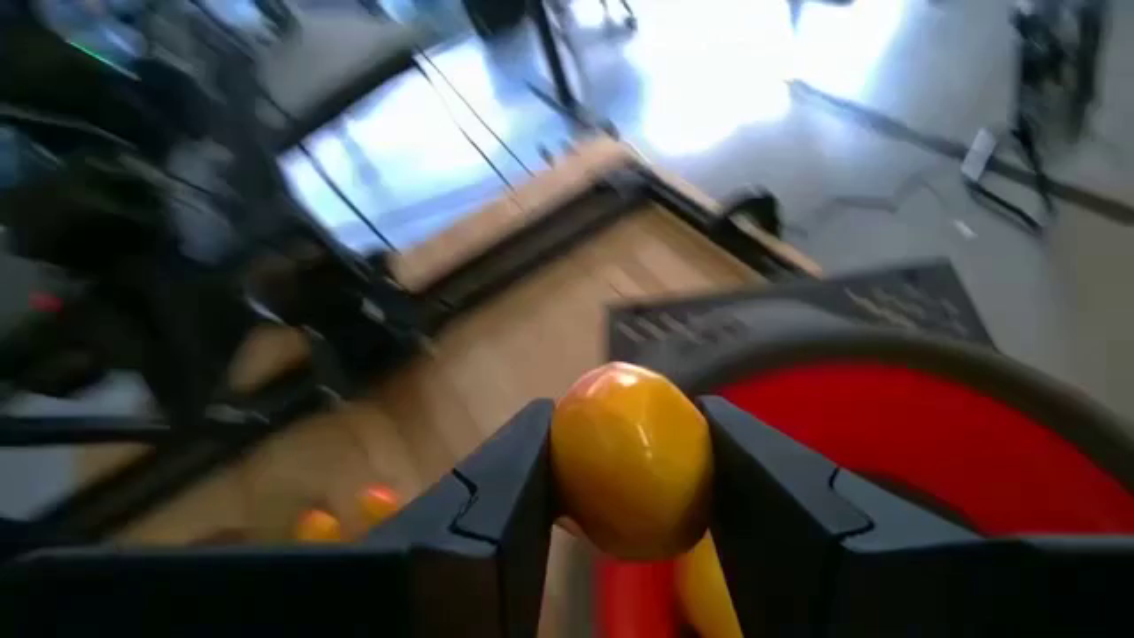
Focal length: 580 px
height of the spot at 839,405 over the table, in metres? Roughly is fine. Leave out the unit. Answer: 0.21
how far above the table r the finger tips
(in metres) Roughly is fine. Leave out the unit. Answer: 0.35
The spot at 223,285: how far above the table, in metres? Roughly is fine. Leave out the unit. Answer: 0.26
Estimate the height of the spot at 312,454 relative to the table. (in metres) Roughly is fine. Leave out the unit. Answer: 0.00
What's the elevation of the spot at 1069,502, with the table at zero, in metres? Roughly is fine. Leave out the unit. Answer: 0.22
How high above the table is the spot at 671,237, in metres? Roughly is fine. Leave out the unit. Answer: 0.00
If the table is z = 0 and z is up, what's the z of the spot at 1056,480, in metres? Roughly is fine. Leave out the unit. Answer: 0.22
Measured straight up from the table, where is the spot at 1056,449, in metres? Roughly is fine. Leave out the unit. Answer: 0.23
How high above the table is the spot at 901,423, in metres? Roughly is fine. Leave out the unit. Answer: 0.20
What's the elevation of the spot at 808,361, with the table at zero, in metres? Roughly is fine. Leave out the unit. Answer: 0.23
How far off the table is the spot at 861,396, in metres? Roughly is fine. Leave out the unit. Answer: 0.21
